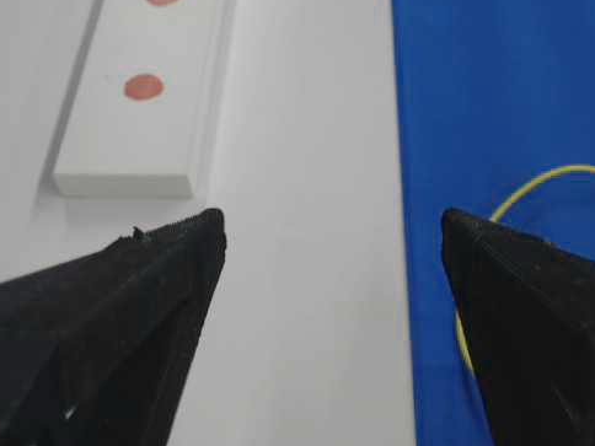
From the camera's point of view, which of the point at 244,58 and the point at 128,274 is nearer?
the point at 128,274

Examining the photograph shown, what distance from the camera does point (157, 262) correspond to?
0.360 feet

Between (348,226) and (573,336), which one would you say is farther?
(348,226)

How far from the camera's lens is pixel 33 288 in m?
0.095

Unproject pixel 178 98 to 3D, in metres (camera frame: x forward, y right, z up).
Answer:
(0.337, -0.051, 0.053)

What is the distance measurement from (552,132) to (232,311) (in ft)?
0.551

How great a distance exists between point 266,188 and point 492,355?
0.702 feet

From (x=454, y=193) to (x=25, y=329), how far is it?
277 millimetres

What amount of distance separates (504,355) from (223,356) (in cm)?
17.7

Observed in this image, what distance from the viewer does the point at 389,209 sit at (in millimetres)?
330

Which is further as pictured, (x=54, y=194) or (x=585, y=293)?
(x=54, y=194)

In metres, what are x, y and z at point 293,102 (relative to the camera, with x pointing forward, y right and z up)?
(0.364, -0.002, 0.056)

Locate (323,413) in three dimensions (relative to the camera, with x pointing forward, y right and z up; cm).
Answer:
(27.6, 0.9, -6.7)

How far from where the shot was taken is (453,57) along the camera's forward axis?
1.254ft

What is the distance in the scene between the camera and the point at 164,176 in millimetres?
317

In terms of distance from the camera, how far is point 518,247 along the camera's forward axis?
11.8cm

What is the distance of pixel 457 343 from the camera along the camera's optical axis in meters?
0.297

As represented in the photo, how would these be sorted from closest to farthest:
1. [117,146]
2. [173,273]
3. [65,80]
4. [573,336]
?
[573,336]
[173,273]
[117,146]
[65,80]

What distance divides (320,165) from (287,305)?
7.2cm

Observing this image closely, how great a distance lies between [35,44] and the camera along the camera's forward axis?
0.381m

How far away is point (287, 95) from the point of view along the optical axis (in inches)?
14.44

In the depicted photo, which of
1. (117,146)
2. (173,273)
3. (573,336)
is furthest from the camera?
(117,146)

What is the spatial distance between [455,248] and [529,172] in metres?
0.215
